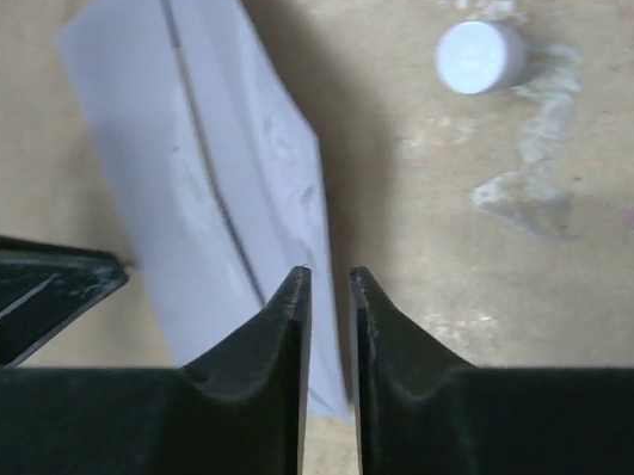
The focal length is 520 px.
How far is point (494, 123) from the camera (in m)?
0.162
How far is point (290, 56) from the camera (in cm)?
19.9
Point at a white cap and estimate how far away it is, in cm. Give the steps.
Location: (482, 48)
Edge pixels: (436, 57), (525, 57)
Size in pixels = 525 − 436 = 89 px
Actual size ≈ 2.5 cm
Depth = focal length × actual size ÷ size in pixels = 520 × 2.5 ÷ 89 = 14.6 cm
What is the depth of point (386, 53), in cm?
17.7
